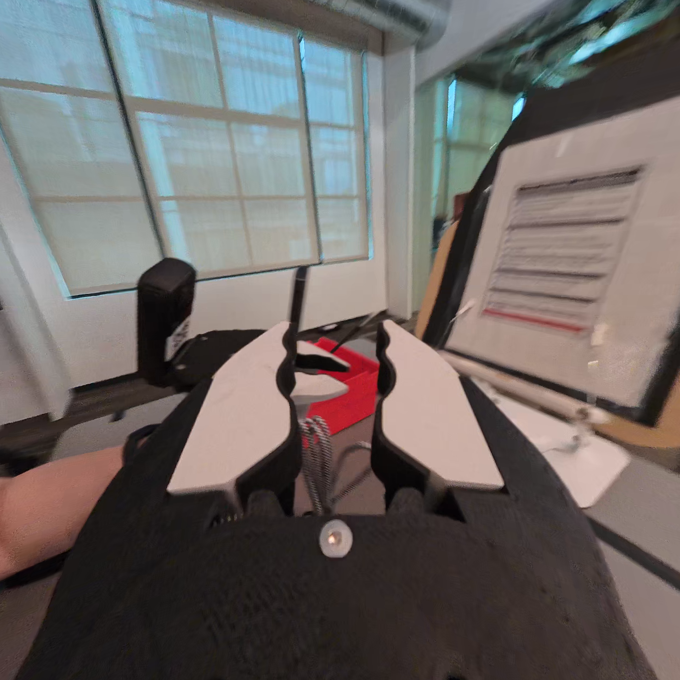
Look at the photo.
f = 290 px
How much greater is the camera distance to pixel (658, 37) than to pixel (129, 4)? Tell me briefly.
By about 1.1 m.
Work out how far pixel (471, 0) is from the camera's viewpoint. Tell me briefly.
Around 2.3 m.
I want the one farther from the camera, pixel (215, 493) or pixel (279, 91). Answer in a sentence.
Pixel (279, 91) is deeper.
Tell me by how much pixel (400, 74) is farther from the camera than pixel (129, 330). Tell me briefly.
0.4 m, approximately.
